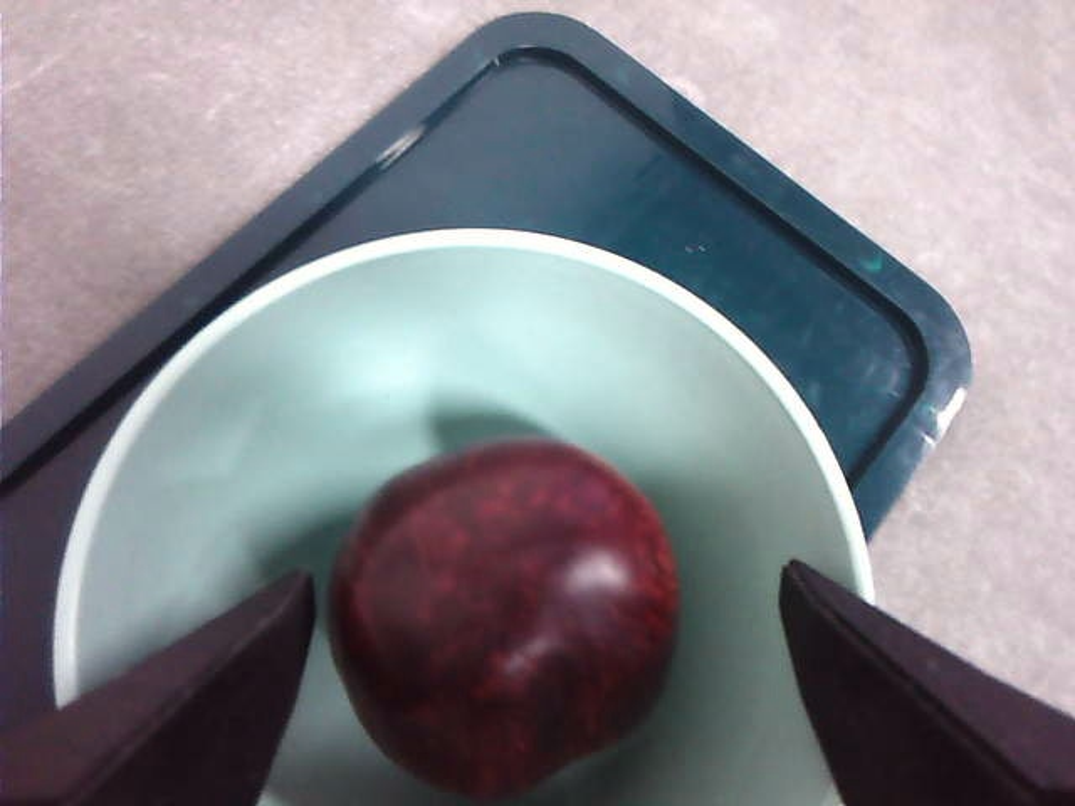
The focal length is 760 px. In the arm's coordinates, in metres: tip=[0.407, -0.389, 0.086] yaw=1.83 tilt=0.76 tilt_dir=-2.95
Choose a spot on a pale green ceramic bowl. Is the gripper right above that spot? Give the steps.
Pale green ceramic bowl: at (204, 435)
Spot straight below the gripper: (556, 586)
Offset right in the picture: about -0.059 m
Offset up in the picture: about 0.024 m
Picture right, in the arm's axes = (cos(yaw), sin(yaw)) = (cos(1.83), sin(1.83)) = (-0.256, 0.967)
Picture up, in the arm's axes = (-sin(yaw), cos(yaw)) = (-0.967, -0.256)
Move = offset right * picture right + offset up * picture up = -0.059 * (-0.256, 0.967) + 0.024 * (-0.967, -0.256) = (-0.008, -0.063) m
Target = tip + move = (0.407, -0.389) + (-0.008, -0.063) = (0.399, -0.452) m
Length of the move = sqrt((-0.008)^2 + (-0.063)^2) = 0.064 m
Lined up (within 0.02 m)? 0.064 >= 0.02, so no
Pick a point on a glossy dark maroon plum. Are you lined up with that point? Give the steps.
Glossy dark maroon plum: at (504, 635)
Spot straight below the gripper: (556, 586)
Offset right in the picture: about -0.009 m
Offset up in the picture: about -0.009 m
Picture right, in the arm's axes = (cos(yaw), sin(yaw)) = (cos(1.83), sin(1.83)) = (-0.256, 0.967)
Picture up, in the arm's axes = (-sin(yaw), cos(yaw)) = (-0.967, -0.256)
Move = offset right * picture right + offset up * picture up = -0.009 * (-0.256, 0.967) + (-0.009) * (-0.967, -0.256) = (0.011, -0.006) m
Target = tip + move = (0.407, -0.389) + (0.011, -0.006) = (0.418, -0.395) m
Length of the move = sqrt(0.011^2 + (-0.006)^2) = 0.013 m
Lined up (within 0.02 m)? 0.013 < 0.02, so yes
